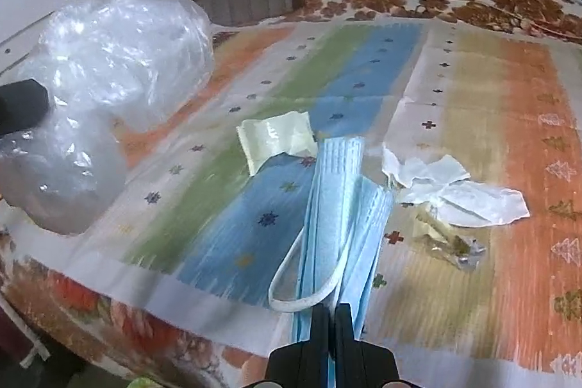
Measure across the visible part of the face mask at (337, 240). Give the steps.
Actual size ~ 2.8 cm
Endpoints: (300, 232), (379, 251)
Apparent size = sqrt((379 - 300)**2 + (251 - 232)**2) = 81 px
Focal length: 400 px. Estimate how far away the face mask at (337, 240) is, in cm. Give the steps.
Depth = focal length * actual size / apparent size = 400 * 2.8 / 81 = 13.8 cm
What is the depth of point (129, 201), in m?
0.51
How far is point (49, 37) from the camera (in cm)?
12.0
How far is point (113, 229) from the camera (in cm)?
47.1
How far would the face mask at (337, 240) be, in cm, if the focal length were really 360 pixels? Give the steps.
Depth = focal length * actual size / apparent size = 360 * 2.8 / 81 = 12.4 cm
